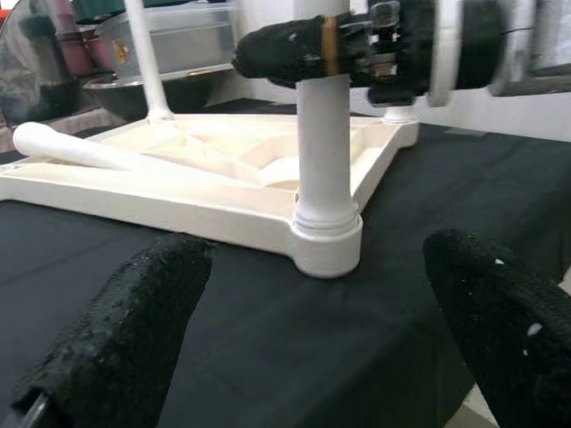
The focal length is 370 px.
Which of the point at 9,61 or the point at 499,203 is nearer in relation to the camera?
the point at 499,203

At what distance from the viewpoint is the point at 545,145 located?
499mm

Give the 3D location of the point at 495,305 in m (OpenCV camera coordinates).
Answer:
(0.041, 0.018, 0.072)

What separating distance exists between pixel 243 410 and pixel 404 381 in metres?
0.094

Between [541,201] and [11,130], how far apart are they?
1166 millimetres

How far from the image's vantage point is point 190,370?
0.208 meters

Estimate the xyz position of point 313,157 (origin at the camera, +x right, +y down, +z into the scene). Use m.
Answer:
(0.019, -0.038, 0.249)

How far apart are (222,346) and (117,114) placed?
840 mm

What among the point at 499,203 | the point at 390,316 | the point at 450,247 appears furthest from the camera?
the point at 499,203

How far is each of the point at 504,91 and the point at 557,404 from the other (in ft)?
0.580

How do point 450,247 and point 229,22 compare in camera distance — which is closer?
point 450,247

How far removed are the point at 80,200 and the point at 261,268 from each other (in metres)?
0.245

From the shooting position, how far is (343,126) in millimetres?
240

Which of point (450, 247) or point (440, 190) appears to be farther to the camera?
point (440, 190)

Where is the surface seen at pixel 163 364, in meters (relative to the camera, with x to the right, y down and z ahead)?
(-0.024, 0.030, 0.072)

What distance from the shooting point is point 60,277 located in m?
0.305

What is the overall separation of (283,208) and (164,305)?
24.0 centimetres

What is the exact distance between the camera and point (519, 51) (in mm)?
176

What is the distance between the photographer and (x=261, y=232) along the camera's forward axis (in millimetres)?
307

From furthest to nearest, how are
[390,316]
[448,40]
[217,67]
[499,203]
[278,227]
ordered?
[217,67] > [499,203] > [278,227] > [390,316] > [448,40]

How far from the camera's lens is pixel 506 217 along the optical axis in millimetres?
337

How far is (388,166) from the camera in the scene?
1.544 ft

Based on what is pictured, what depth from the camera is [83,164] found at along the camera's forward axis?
475 mm
